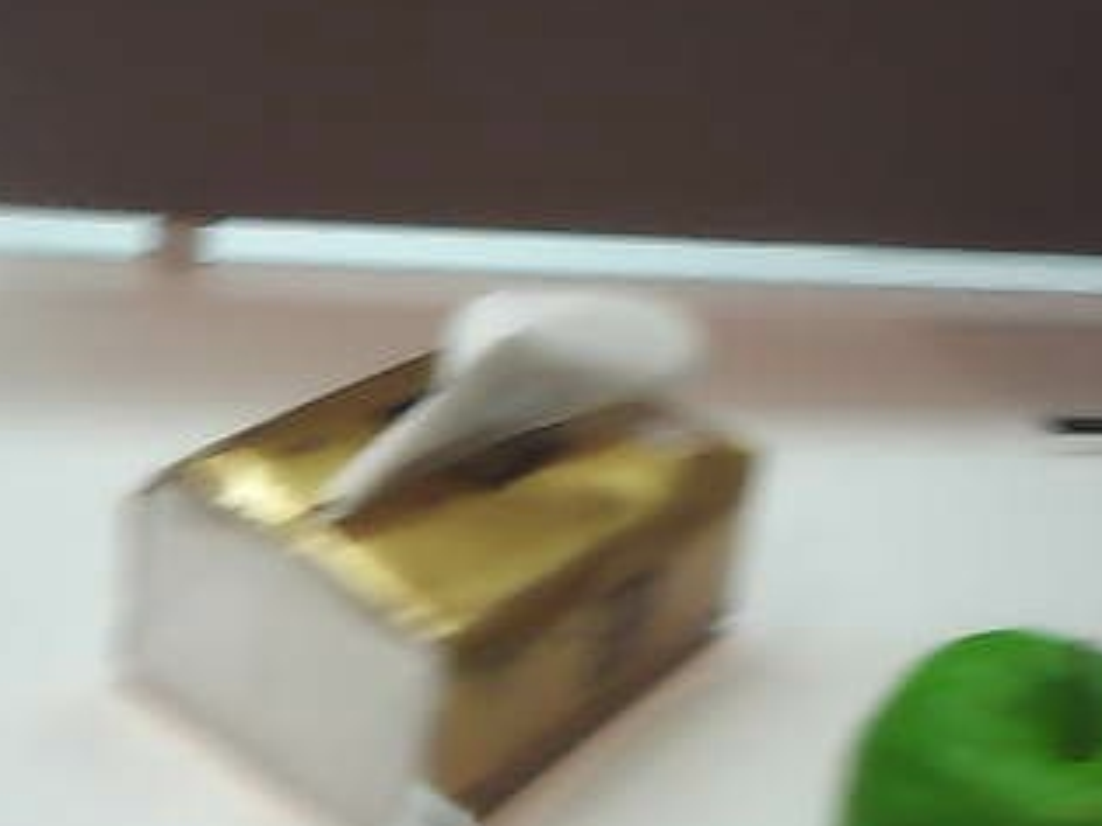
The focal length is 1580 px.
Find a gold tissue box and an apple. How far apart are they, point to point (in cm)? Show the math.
Gold tissue box: at (442, 635), depth ≈ 32.9 cm
Apple: at (1040, 799), depth ≈ 29.5 cm
Difference across the image ≈ 11.5 cm
Depth difference = 32.9 - 29.5 = 3.4 cm
Total distance = sqrt(difference across the image^2 + depth difference^2) = sqrt(11.5^2 + 3.4^2) = 12.0 cm
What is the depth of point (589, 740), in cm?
39.5
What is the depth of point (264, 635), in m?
0.359
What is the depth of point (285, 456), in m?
0.373
